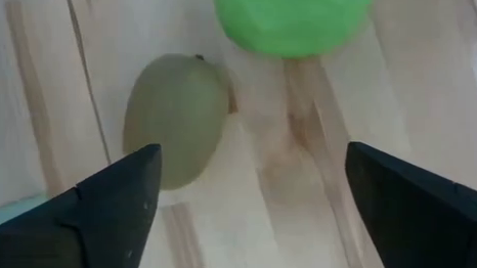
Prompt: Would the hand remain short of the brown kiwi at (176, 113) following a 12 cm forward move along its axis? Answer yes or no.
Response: no

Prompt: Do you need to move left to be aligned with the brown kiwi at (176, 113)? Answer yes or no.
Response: yes

